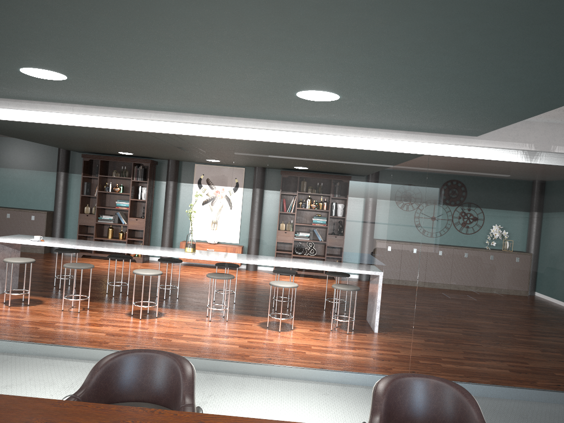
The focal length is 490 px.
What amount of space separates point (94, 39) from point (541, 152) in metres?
3.34

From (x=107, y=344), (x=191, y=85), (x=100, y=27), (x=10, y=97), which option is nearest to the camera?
(x=100, y=27)

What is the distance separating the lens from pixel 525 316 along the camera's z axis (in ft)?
12.7

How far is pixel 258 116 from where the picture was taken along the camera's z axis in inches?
144

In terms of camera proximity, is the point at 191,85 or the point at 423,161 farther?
the point at 423,161

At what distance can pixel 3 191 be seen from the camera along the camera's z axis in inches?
389

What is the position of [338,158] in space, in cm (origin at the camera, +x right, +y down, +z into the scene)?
(45, -42, 389)

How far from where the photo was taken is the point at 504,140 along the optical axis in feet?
12.4

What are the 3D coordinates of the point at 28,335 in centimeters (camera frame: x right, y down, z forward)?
(-232, 113, 446)

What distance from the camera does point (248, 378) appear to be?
151 inches

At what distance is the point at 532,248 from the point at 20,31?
12.2 ft

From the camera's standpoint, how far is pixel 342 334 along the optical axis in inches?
154

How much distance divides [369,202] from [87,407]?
9.07 ft

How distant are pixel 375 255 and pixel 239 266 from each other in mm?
1097

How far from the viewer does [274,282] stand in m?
3.92

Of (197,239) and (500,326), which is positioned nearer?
(500,326)

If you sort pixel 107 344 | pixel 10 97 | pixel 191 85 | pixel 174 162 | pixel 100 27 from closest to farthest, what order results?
1. pixel 100 27
2. pixel 191 85
3. pixel 10 97
4. pixel 107 344
5. pixel 174 162

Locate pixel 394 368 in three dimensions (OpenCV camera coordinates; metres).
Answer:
(0.90, 1.26, 3.91)

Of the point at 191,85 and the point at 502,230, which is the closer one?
the point at 191,85

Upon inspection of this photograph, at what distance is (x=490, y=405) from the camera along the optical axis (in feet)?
12.2

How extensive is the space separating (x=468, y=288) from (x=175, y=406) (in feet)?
9.14

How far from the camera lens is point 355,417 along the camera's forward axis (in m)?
3.30

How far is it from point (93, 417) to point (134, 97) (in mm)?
2329
